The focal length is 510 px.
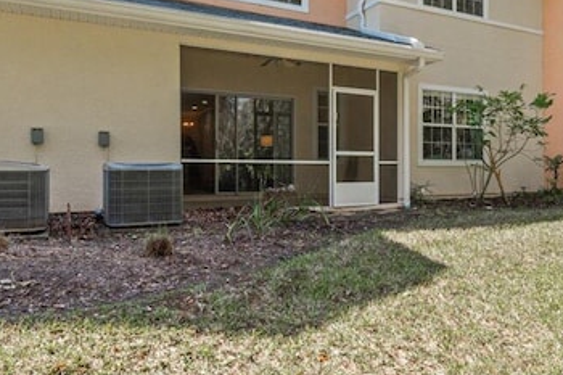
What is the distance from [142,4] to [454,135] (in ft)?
25.6

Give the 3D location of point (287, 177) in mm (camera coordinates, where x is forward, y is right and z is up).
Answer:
(11142, 159, 233)

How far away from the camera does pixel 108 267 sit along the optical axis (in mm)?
5519

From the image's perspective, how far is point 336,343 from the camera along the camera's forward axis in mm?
3815

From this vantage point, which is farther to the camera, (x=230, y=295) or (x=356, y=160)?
(x=356, y=160)

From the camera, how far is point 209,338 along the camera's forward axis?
387cm

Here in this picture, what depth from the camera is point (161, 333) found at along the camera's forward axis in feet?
12.9

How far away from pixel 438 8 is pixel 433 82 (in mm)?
1821

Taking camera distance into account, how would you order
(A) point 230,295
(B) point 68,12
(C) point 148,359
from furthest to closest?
(B) point 68,12, (A) point 230,295, (C) point 148,359

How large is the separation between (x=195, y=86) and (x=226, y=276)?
743cm

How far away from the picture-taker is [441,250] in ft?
20.6

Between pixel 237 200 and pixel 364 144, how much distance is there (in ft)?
10.5

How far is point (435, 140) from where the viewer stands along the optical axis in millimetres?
11756

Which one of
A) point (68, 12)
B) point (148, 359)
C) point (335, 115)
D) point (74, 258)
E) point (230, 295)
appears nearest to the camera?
point (148, 359)

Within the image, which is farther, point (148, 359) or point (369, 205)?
point (369, 205)

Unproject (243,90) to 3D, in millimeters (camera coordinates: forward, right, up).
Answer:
(12255, -878, 2350)

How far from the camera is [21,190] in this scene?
6894mm

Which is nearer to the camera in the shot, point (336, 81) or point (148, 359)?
point (148, 359)

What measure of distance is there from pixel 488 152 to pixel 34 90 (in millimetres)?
9691

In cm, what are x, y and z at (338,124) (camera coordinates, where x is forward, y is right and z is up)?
(1040, 121, 131)

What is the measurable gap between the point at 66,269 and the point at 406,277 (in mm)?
3379

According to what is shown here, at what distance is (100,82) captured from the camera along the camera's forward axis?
8.50m

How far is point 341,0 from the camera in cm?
1197
